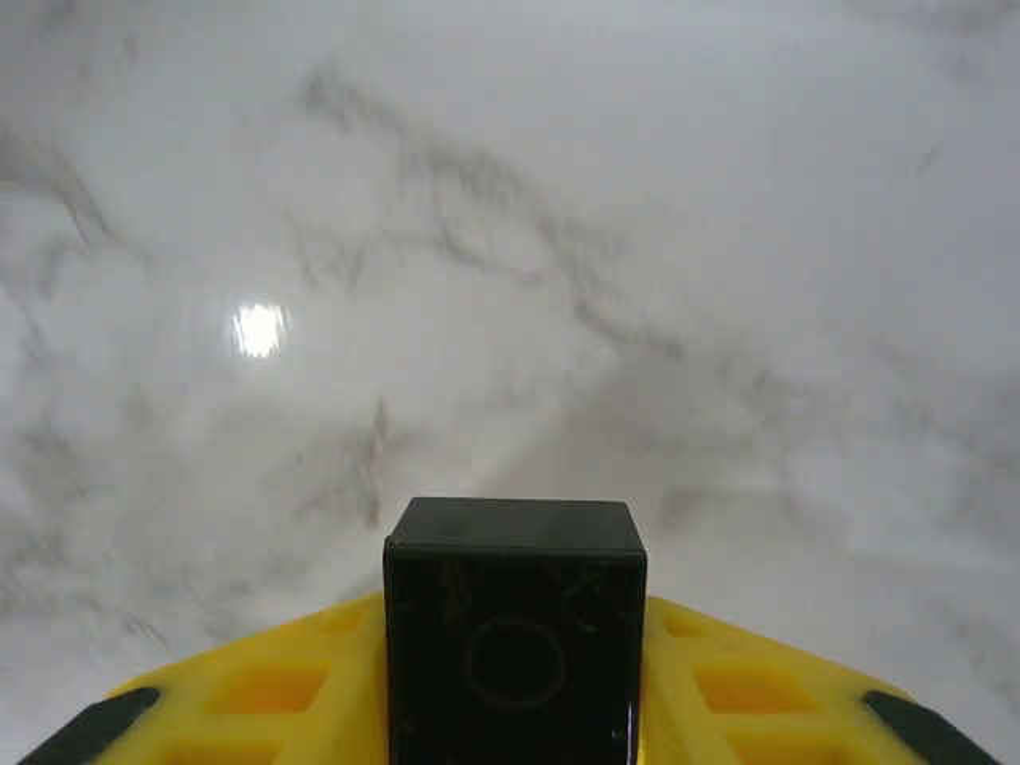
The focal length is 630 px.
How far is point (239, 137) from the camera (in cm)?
17.5
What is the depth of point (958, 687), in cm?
14.9
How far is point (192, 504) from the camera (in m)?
0.176
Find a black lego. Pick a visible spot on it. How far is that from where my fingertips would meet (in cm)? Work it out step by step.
Where the fingertips would meet: pixel (513, 629), depth: about 9.3 cm
Black lego: pixel (513, 638), depth: about 7.5 cm
Ahead = object depth - fingertip depth = 7.5 - 9.3 = -1.8 cm
Right of the fingertips: about 0.0 cm
Down from the fingertips: about -0.6 cm
Distance = sqrt(ahead^2 + right^2 + down^2) = sqrt((-1.8)^2 + 0.0^2 + (-0.6)^2) = 1.9 cm
